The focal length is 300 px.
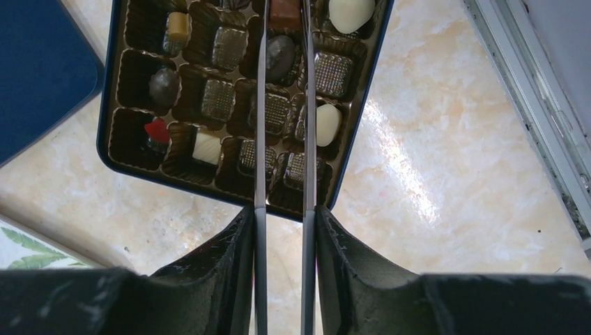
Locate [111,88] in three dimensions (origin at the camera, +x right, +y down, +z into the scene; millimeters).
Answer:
(-136, -59, 220)

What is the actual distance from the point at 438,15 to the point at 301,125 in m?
0.14

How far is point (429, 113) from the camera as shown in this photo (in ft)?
0.83

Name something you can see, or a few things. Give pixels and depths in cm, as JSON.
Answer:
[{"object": "blue box", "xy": [105, 125], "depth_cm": 22.5}]

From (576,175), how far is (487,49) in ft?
0.50

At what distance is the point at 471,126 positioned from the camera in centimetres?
25.4

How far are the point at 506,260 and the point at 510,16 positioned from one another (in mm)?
222

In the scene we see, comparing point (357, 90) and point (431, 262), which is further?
point (431, 262)

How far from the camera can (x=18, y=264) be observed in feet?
1.02

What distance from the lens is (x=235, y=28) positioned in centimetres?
24.8

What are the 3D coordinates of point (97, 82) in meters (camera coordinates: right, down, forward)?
(-0.179, -0.079, 0.268)

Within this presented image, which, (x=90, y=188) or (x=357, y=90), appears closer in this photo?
(x=357, y=90)

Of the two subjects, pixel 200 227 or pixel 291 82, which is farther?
pixel 200 227

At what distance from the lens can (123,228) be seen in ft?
0.98

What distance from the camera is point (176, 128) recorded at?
0.23m

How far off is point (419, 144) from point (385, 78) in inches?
2.52

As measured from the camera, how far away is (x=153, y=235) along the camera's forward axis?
29.8 centimetres

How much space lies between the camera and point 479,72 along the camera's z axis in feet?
0.81
